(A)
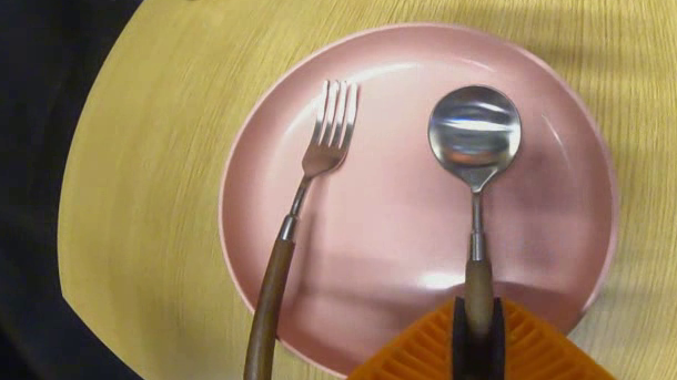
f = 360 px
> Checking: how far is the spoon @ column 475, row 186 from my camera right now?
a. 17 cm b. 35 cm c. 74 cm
a
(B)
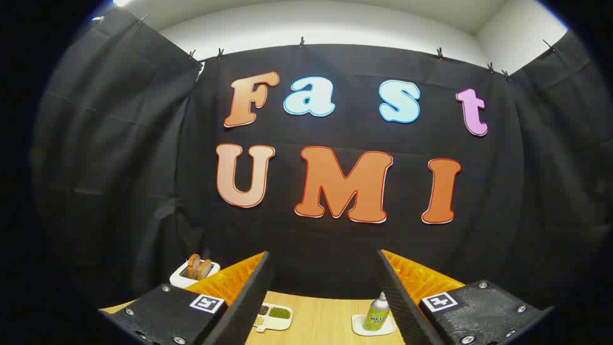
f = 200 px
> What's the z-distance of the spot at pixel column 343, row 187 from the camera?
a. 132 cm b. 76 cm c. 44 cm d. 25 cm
b
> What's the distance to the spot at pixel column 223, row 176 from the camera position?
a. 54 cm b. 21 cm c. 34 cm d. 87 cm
d
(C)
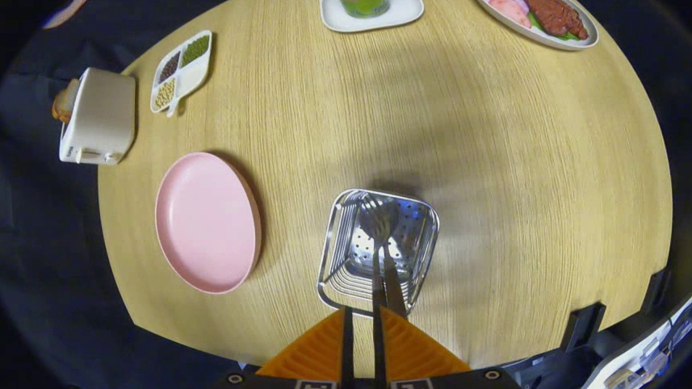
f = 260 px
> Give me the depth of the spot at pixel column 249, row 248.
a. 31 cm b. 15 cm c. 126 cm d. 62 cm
a
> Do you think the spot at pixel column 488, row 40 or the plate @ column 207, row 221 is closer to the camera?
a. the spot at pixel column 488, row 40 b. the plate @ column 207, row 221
a
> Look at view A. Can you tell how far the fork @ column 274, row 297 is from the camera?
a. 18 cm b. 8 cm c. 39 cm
a
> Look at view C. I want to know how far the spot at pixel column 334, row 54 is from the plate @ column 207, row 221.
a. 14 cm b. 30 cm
b
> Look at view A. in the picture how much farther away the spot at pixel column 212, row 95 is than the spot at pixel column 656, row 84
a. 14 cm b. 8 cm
a
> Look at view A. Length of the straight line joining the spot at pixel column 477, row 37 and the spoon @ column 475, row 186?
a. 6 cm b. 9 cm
b
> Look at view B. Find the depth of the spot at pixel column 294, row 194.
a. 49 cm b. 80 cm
b
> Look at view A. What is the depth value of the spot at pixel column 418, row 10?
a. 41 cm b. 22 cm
b
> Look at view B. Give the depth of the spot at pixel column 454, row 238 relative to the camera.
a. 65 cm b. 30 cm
a
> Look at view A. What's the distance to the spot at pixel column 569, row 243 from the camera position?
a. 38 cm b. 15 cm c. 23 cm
b
